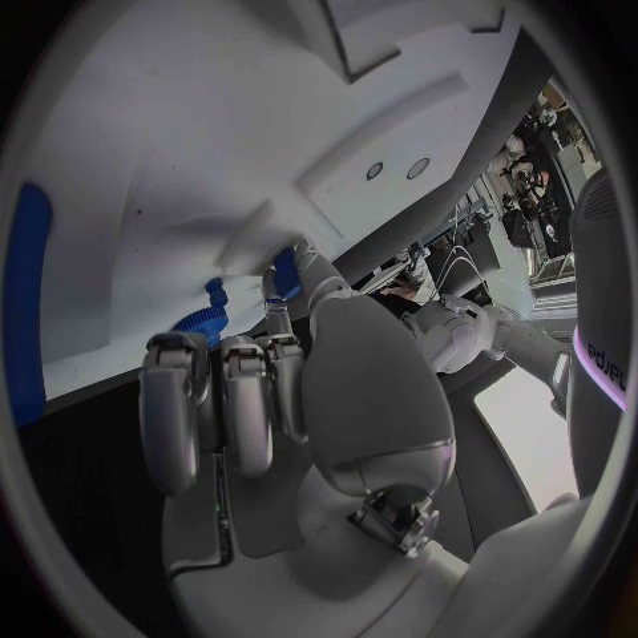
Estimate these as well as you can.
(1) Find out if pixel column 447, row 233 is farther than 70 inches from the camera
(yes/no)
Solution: No
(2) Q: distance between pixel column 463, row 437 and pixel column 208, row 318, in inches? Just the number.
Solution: 93.3
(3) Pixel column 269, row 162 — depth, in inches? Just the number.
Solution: 2.6
